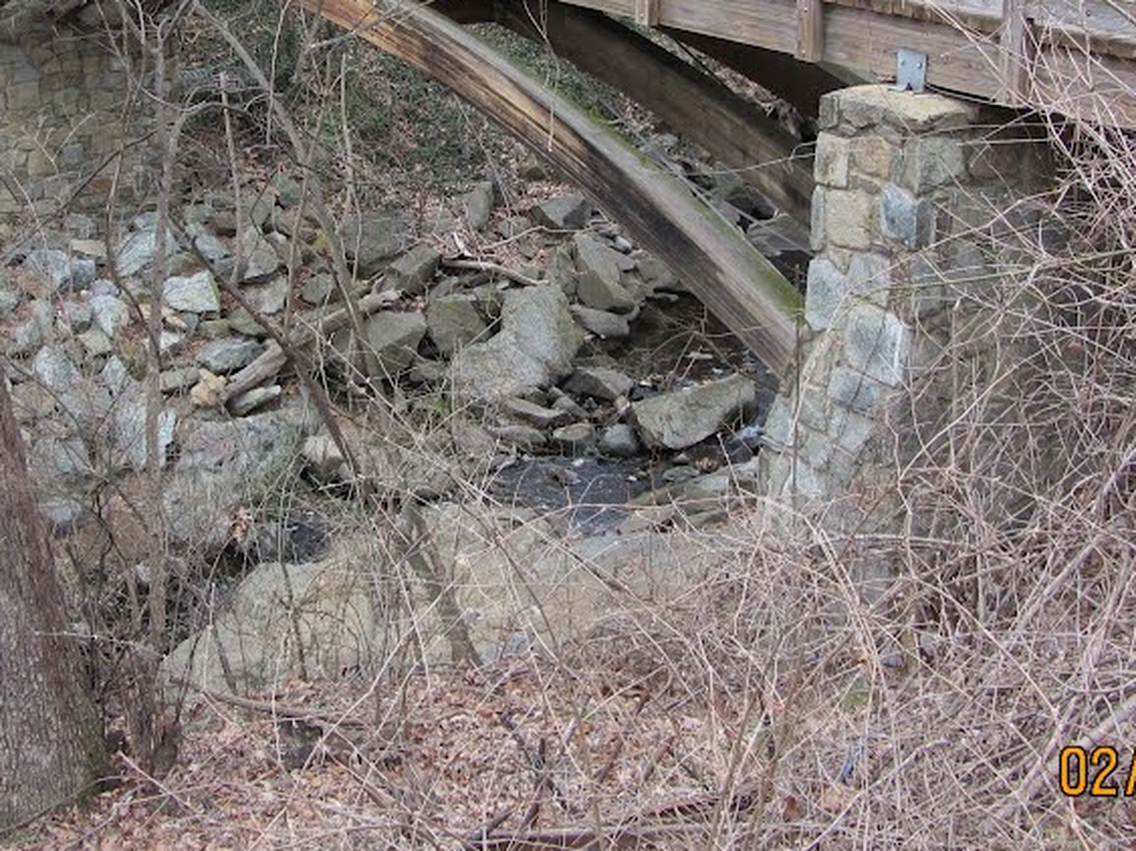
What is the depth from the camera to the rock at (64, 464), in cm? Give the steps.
Edge pixels: (29, 462), (91, 462)
True size parallel to the image plane ≈ 33.7 cm
Apparent size = 91 - 29 = 62 px
Focal length ≈ 1600 px
Distance = focal length · true size / apparent size = 1600 · 33.7 / 62 = 869.7 cm
